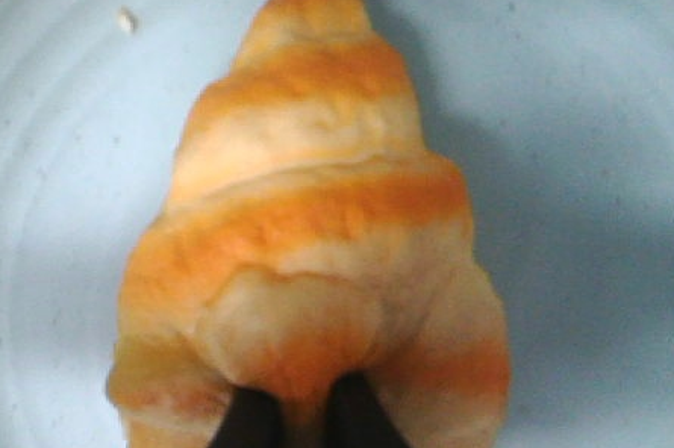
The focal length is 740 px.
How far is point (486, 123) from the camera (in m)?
0.16
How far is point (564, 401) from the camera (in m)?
0.17
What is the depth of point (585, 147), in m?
0.16
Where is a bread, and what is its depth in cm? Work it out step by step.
Location: (305, 258)
Edges: (109, 394), (470, 212)
Size in pixels = √((470 − 109)² + (394 − 212)²) = 404 px
Actual size ≈ 6.7 cm
Distance from the camera = focal length × actual size ÷ size in pixels = 740 × 6.7 ÷ 404 = 12.3 cm
